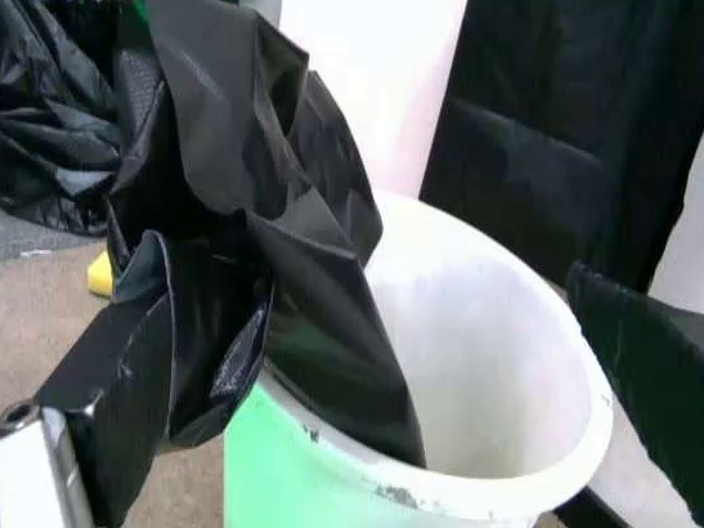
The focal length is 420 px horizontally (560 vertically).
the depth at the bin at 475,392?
Somewhere near 37.5 cm.
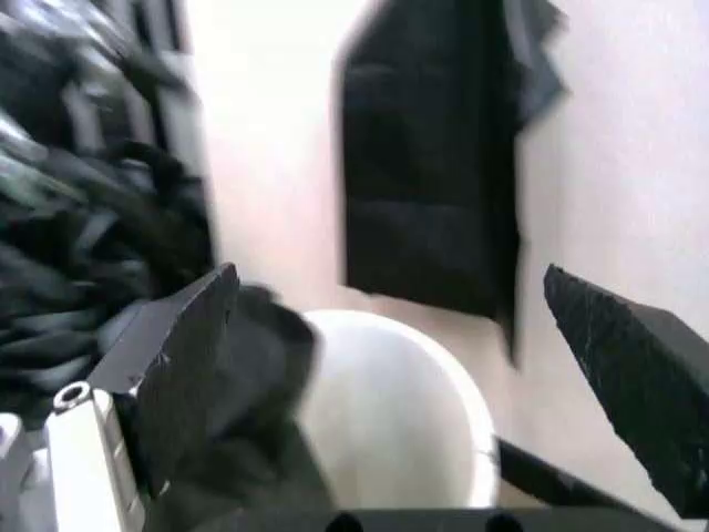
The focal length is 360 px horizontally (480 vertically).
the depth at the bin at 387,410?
Somewhere near 39.6 cm.
